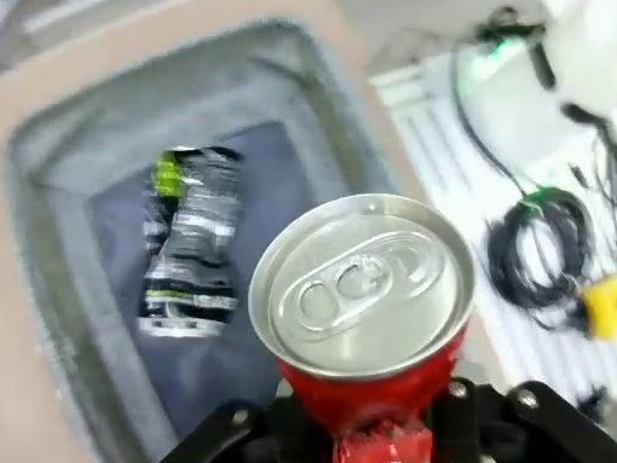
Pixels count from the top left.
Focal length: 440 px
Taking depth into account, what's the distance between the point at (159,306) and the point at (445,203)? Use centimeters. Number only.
35.9
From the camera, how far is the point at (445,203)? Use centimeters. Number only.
49.4
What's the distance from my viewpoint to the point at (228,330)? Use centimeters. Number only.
29.5
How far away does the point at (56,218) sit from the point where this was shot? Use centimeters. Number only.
28.5
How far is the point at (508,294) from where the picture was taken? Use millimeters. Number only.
481
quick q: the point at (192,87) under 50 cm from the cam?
yes
